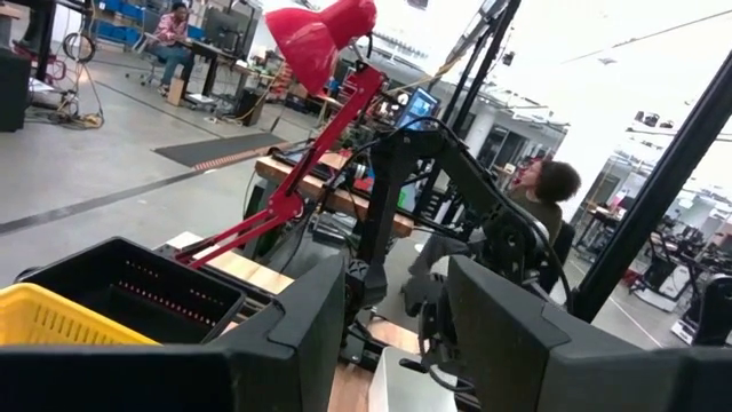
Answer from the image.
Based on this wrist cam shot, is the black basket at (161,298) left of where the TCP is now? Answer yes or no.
yes

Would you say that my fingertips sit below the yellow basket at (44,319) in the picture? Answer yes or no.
no

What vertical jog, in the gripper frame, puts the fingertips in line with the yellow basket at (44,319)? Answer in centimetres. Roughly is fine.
down: 12 centimetres

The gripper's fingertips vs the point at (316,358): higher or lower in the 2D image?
higher

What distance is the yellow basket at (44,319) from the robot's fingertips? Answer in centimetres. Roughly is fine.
32 centimetres

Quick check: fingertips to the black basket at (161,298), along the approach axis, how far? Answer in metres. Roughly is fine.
0.24 metres

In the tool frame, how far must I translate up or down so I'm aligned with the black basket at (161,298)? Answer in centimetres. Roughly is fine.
down: 17 centimetres

